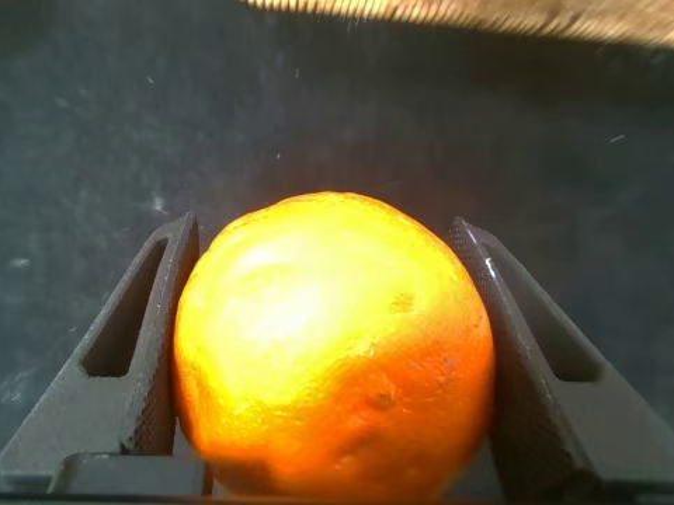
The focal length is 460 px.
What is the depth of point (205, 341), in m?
0.085
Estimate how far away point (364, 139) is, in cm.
16.4
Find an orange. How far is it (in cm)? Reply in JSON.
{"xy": [336, 342], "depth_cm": 7.7}
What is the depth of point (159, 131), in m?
0.162
